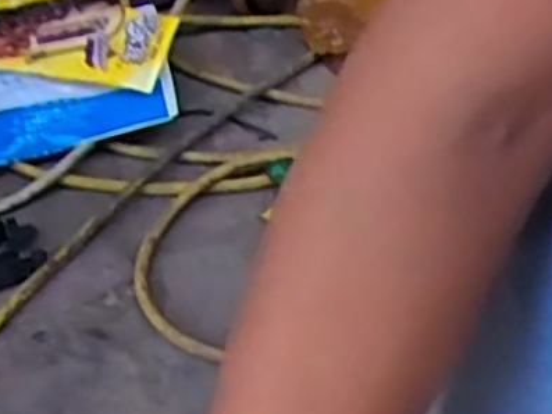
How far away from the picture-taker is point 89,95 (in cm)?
69.5

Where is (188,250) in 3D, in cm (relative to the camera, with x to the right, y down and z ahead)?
(-6.2, 3.1, 63.5)

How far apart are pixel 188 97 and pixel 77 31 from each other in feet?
0.341

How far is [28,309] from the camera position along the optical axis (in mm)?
597

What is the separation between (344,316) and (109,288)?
379 millimetres

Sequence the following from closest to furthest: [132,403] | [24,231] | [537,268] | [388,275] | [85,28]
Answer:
1. [388,275]
2. [537,268]
3. [132,403]
4. [24,231]
5. [85,28]

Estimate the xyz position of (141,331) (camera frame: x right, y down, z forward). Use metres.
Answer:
(-0.088, 0.081, 0.590)

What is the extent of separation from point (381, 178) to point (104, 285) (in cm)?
40.6

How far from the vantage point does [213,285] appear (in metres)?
0.611

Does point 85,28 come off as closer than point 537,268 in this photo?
No

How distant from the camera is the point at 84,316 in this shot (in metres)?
0.601

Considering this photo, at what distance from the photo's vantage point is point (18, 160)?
0.681 metres

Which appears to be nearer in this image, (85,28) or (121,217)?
(121,217)

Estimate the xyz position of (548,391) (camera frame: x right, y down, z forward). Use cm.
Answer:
(9.2, 6.2, 29.7)

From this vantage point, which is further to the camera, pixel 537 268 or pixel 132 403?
pixel 132 403

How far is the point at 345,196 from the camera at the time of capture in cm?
24.6

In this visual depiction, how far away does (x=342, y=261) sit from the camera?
0.249 metres

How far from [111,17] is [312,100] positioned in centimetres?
17.4

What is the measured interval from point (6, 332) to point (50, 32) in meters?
0.259

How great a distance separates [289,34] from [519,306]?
0.543 m

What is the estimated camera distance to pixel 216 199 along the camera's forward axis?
656mm

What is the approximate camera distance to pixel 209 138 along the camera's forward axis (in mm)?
689

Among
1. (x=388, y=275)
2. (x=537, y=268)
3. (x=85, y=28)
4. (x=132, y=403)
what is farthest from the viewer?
(x=85, y=28)
